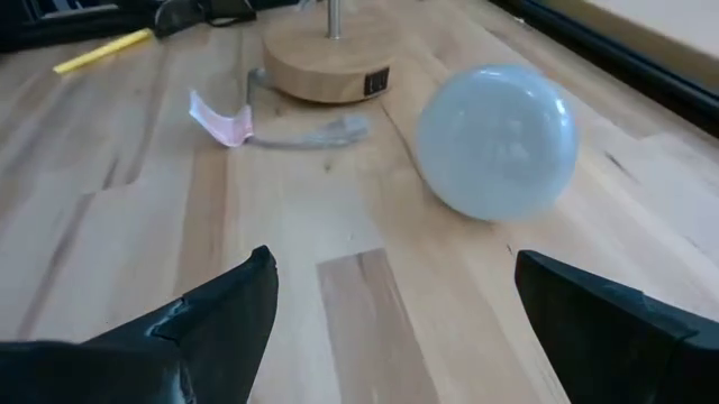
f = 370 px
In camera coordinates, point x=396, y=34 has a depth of 38 centimeters.
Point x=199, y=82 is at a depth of 42 centimeters.
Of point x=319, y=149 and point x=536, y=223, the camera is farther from point x=319, y=149.
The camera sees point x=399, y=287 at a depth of 21 centimeters.
